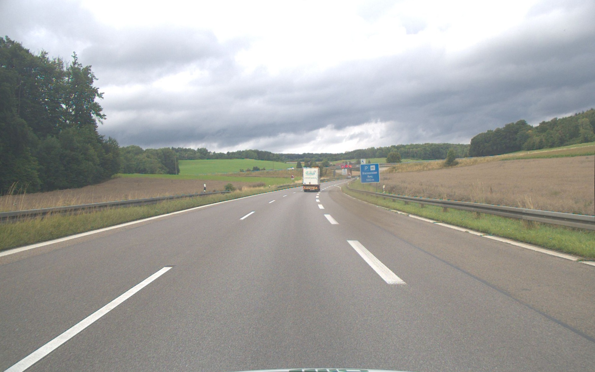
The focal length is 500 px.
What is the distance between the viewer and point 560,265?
376 inches

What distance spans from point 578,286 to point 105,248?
31.5 feet

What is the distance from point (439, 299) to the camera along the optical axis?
22.2ft

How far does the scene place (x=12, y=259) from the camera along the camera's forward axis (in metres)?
9.96

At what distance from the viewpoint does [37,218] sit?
1338cm

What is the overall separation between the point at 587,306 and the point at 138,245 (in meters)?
9.59

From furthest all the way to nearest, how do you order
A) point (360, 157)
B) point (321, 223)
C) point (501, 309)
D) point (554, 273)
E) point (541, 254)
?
point (360, 157)
point (321, 223)
point (541, 254)
point (554, 273)
point (501, 309)

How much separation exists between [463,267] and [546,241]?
421 cm

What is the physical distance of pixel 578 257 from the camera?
34.4 ft

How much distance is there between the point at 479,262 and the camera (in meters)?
9.99

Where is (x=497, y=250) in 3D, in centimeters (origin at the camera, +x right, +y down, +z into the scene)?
(458, 151, 1175)

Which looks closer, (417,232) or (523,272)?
(523,272)

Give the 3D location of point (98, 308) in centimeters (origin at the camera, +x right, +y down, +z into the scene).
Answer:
(-244, 143, 601)

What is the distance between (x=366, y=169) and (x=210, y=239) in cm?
5361

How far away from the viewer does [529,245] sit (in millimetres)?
12520

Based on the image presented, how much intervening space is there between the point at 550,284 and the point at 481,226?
8957 mm

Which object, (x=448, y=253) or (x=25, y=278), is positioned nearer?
(x=25, y=278)

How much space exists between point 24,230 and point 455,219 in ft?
46.8

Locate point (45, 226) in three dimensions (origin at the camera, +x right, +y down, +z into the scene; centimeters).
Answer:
(-674, 108, 1313)

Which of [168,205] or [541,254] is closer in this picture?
[541,254]

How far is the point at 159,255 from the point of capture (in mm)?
10580

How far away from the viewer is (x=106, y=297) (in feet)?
21.7

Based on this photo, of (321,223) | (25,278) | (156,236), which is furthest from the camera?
(321,223)
